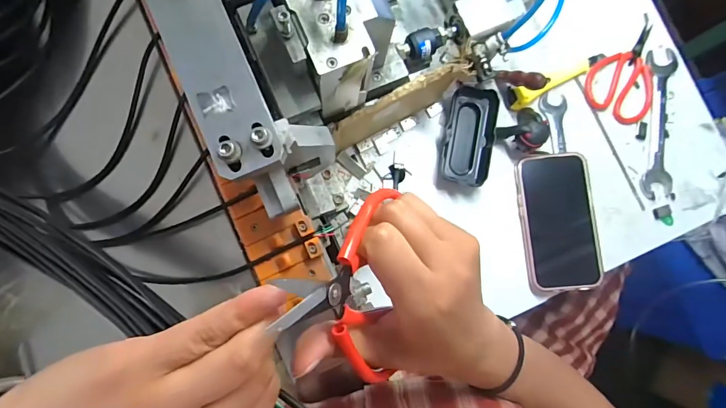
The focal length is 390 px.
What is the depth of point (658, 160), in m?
0.460
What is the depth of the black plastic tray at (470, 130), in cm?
44.0
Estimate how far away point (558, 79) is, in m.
0.453
